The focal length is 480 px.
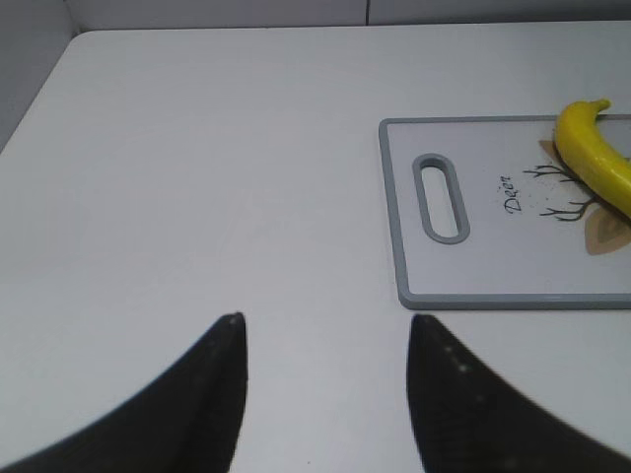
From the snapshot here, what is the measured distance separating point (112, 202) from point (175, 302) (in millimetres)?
134

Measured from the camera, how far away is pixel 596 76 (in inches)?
22.49

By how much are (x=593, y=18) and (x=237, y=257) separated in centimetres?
59.5

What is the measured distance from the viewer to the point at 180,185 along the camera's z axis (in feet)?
1.548

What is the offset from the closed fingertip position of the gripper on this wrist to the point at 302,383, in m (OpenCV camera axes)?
(-0.014, 0.083, 0.224)

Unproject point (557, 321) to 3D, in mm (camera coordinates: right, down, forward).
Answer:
(183, 77, 374)

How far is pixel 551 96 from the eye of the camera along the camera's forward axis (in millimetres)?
550

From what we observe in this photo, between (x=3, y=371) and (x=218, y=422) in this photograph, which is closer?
(x=218, y=422)

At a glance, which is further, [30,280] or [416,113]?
[416,113]

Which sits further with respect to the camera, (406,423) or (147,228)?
(147,228)

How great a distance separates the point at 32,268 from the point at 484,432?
1.422 ft

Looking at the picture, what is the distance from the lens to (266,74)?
0.591 meters

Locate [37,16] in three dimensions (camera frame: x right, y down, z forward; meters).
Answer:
(-0.332, -0.243, 0.577)

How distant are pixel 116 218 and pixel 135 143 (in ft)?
0.344

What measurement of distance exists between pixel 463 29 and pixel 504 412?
0.659 m

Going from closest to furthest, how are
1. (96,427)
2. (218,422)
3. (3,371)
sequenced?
(96,427) < (218,422) < (3,371)

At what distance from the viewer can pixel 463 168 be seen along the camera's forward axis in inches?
18.58

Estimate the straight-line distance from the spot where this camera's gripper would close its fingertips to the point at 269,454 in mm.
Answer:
230

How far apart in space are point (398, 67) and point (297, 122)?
159 millimetres

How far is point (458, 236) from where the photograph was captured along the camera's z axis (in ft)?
1.365

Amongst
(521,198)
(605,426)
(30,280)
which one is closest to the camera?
(605,426)

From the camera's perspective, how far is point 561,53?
1.979 feet

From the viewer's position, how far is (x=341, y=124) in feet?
1.730

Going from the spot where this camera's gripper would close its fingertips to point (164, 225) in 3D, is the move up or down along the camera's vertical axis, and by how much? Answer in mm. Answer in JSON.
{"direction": "up", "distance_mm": 29}

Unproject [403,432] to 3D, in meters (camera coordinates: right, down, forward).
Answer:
(0.056, 0.139, 0.321)

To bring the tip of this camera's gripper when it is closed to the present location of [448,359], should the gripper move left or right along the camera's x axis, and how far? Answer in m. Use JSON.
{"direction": "right", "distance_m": 0.023}

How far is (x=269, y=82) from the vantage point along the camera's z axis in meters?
0.580
